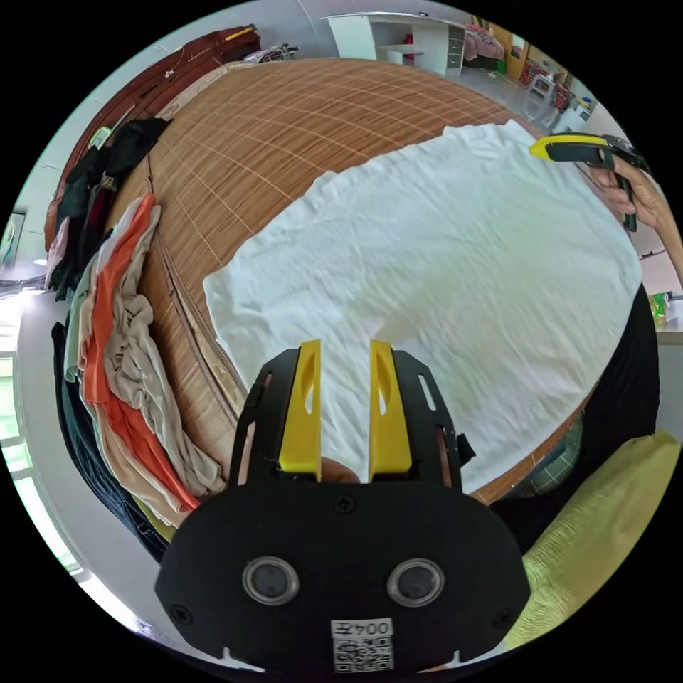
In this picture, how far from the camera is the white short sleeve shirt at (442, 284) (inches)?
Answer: 7.7
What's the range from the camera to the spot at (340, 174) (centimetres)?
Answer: 21.1
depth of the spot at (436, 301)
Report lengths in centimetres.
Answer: 19.5
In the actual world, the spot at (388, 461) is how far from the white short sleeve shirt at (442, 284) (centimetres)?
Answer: 19.2
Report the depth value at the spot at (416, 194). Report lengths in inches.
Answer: 7.6
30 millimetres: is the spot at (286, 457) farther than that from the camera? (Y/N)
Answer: Y.
